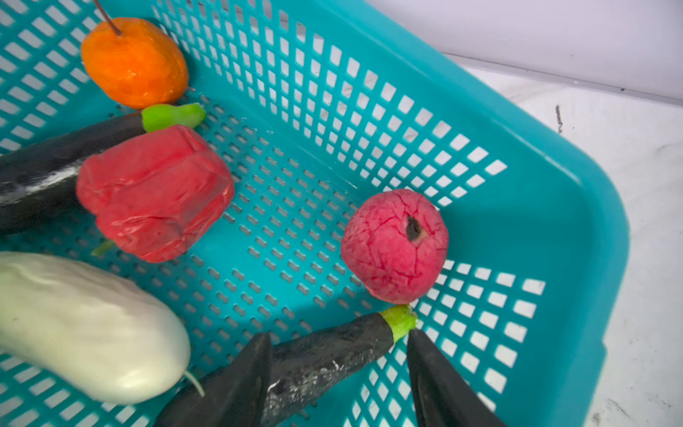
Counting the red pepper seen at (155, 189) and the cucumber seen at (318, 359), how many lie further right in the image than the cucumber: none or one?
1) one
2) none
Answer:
2
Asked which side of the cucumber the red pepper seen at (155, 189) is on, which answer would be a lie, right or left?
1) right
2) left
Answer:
1
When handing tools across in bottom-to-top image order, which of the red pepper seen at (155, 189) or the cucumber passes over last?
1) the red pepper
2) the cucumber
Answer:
1
